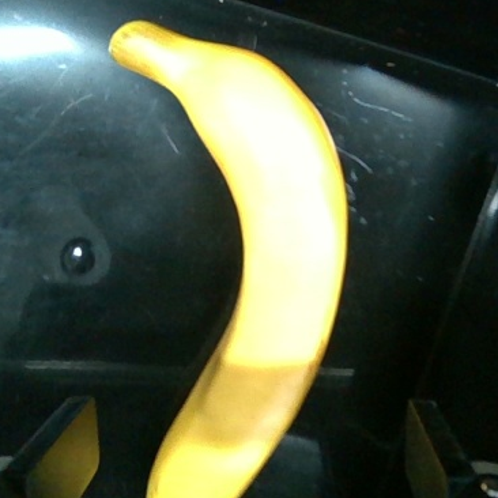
Ignoring left-right and up-down, how far ahead of the fingers along the approach axis is the banana near [266, 290] in cm? Number only. Answer: 0.8
Which way should you move, and how far in each direction, so you point directly at the banana near [266, 290] in cm? Number only. Positive means right and up. Answer: (+0.4, +4.2)
